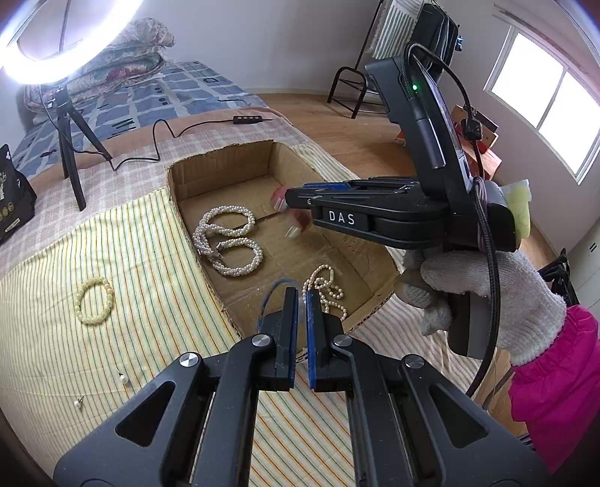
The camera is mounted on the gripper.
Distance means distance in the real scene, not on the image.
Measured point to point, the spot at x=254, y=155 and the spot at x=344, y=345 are 12 inches apart.
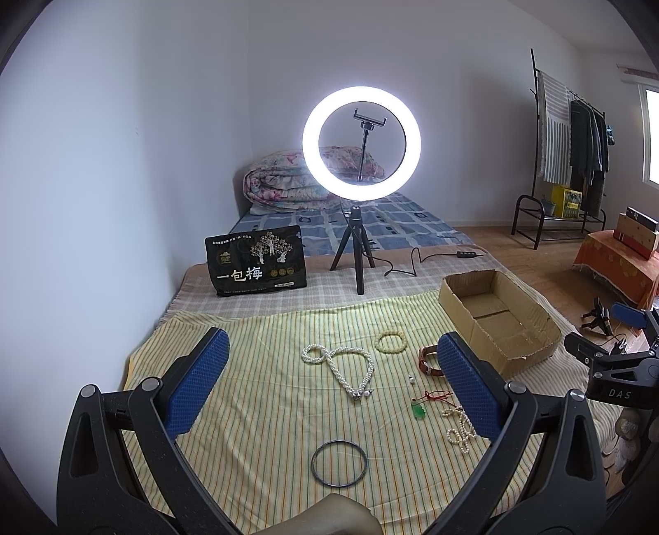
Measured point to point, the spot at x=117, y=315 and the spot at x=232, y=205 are 36 inches apart.
